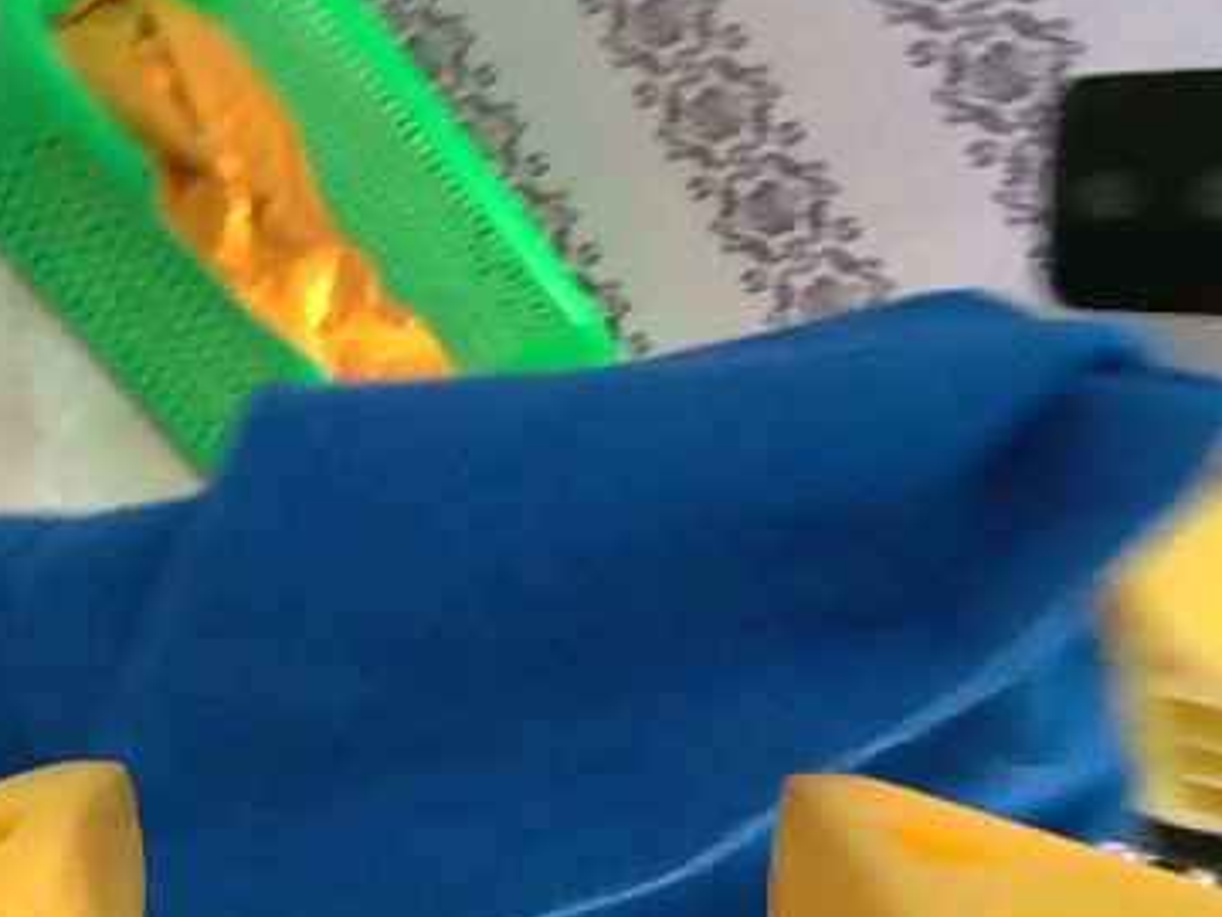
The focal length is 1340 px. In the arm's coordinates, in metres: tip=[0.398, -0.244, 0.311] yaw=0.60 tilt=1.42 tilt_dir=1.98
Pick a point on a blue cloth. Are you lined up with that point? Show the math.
Blue cloth: at (571, 582)
Where the gripper would land if lowered straight down: below the image
Offset right in the image ~ 0.020 m
Offset up in the image ~ 0.038 m
Image right, in the arm's axes = (cos(yaw), sin(yaw)) = (cos(0.60), sin(0.60)) = (0.825, 0.565)
Image up, in the arm's axes = (-sin(yaw), cos(yaw)) = (-0.565, 0.825)
Move = offset right * image right + offset up * image up = 0.020 * (0.825, 0.565) + 0.038 * (-0.565, 0.825) = (-0.005, 0.043) m
Goal = tip + move = (0.398, -0.244) + (-0.005, 0.043) = (0.393, -0.201) m
Length of the move = sqrt((-0.005)**2 + 0.043**2) = 0.043 m
Lined up (within 0.02 m)? 0.043 >= 0.02, so no
